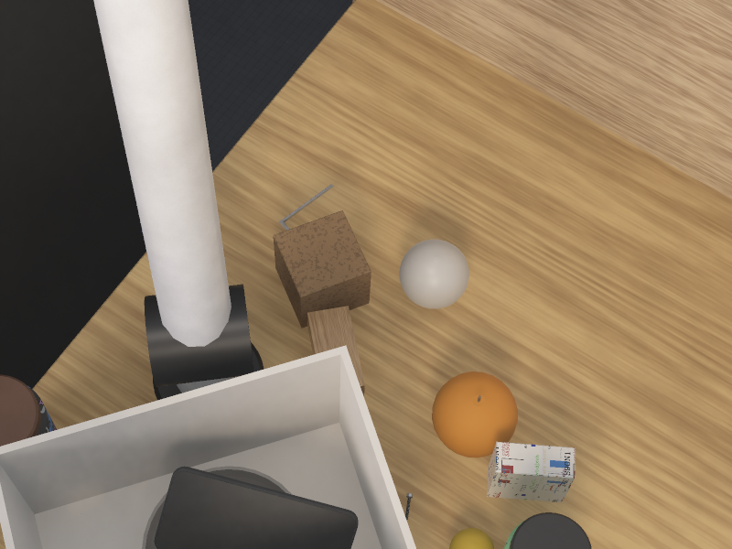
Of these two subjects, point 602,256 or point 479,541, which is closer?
point 479,541

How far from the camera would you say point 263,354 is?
132.3 cm

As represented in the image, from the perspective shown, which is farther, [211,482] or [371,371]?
[371,371]

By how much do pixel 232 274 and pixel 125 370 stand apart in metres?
0.140

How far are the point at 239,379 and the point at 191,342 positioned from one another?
0.054 meters

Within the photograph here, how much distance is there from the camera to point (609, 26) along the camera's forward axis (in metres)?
1.307

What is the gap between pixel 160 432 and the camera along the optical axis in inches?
45.98

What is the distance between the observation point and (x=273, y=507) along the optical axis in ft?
3.813

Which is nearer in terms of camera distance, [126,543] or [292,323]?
[126,543]

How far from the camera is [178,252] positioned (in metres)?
1.055

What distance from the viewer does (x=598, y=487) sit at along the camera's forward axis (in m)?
1.275

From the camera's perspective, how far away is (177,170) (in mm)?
984

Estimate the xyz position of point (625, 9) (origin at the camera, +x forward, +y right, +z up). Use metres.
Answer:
(1.274, 0.238, 0.243)

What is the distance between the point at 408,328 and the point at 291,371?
225 mm

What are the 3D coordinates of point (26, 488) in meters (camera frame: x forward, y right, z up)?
(1.184, -0.289, -0.182)

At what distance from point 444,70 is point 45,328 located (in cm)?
79.1

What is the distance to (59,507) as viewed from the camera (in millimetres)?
1252
